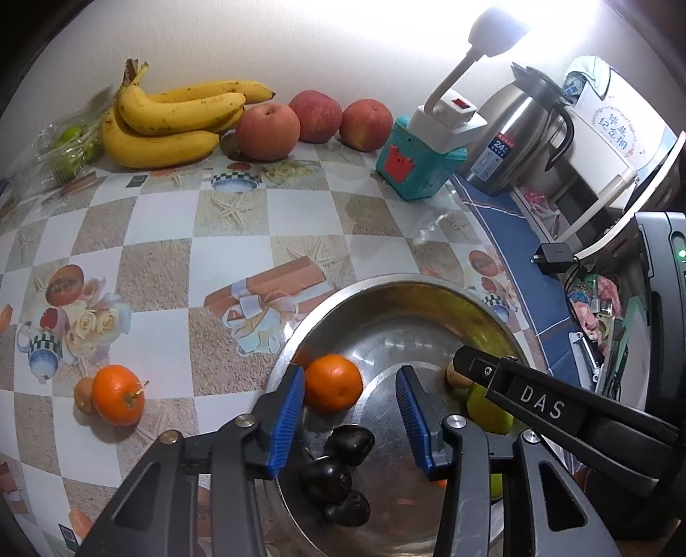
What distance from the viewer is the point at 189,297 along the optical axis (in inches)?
6.43

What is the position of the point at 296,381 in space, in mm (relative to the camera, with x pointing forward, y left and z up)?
(110, 22, -35)

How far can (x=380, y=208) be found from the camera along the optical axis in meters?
0.272

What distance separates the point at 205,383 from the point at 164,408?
0.113ft

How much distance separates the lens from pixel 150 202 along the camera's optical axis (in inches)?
7.16

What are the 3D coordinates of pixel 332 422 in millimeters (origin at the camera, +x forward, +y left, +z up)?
(160, 10, -79)

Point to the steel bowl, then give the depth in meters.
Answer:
(429,296), 0.204 meters

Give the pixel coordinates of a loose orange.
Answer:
(118, 401)

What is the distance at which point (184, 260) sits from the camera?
0.173 m

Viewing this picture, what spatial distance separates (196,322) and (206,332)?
10mm

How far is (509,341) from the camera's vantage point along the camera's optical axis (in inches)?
8.13

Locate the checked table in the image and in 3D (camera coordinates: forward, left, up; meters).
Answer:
(163, 223), at (0.178, 0.157, 0.067)

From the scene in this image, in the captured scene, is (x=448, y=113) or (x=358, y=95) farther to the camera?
(x=358, y=95)

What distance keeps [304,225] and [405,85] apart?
32.4 centimetres

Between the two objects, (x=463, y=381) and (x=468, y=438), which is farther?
(x=463, y=381)

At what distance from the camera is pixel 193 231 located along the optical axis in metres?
0.185

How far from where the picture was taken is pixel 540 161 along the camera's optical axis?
484mm

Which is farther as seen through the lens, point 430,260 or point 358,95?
point 358,95

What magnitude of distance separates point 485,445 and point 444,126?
253mm

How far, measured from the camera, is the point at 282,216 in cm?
22.2
